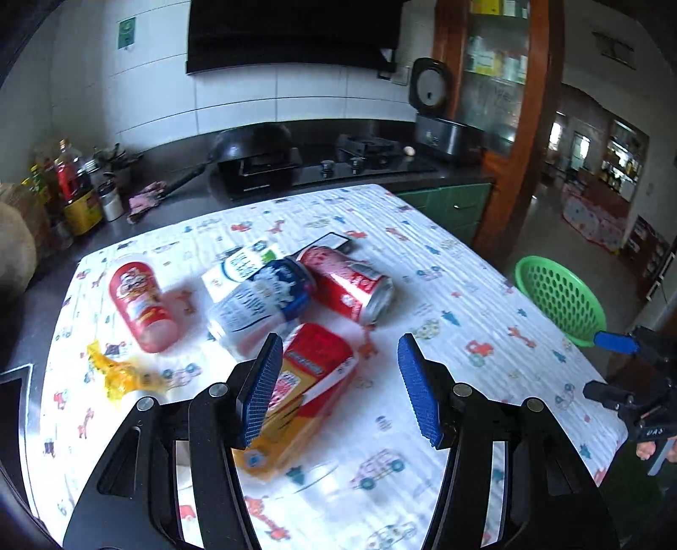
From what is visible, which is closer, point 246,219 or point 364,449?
point 364,449

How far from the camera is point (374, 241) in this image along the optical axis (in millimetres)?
455

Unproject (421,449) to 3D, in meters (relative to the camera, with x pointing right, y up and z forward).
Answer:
(0.076, -0.166, 0.196)

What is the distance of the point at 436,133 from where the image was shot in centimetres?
96.3

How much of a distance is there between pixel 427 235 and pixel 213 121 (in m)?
0.900

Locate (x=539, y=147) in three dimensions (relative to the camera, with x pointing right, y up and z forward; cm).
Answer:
(91.4, 58.2, 83.8)

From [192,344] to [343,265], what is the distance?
0.680ft

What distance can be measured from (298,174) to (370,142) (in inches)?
14.46

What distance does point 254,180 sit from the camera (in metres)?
0.694

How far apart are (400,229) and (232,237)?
317 mm

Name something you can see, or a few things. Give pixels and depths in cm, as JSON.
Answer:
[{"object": "red-and-yellow carton", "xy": [305, 394], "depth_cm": 18.0}, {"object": "counter", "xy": [487, 296], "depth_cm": 36.3}]

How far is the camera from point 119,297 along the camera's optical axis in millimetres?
231

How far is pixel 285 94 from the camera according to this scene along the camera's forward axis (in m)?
0.873

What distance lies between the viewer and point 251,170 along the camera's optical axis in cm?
72.2

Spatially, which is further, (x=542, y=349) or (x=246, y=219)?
(x=246, y=219)

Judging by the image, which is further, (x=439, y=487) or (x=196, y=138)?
(x=196, y=138)

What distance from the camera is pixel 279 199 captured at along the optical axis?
1.883ft

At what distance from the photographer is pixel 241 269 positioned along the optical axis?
30.5 centimetres
